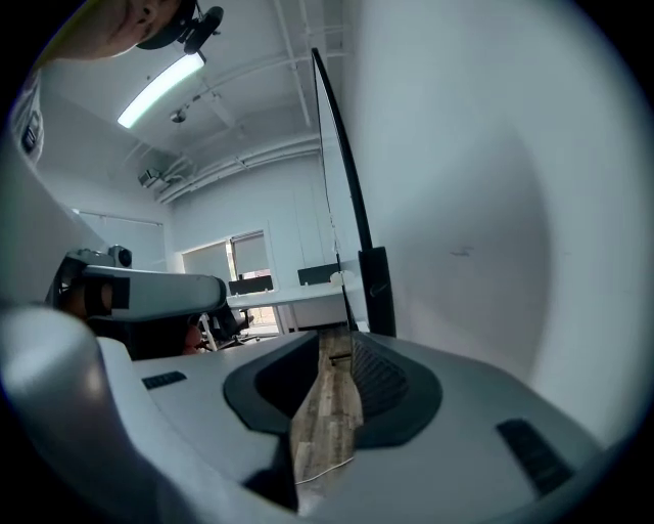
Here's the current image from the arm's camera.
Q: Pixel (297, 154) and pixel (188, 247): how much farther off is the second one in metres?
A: 0.38 meters.
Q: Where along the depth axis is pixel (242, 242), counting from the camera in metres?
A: 2.45 meters.
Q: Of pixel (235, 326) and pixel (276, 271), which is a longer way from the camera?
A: Pixel (276, 271).
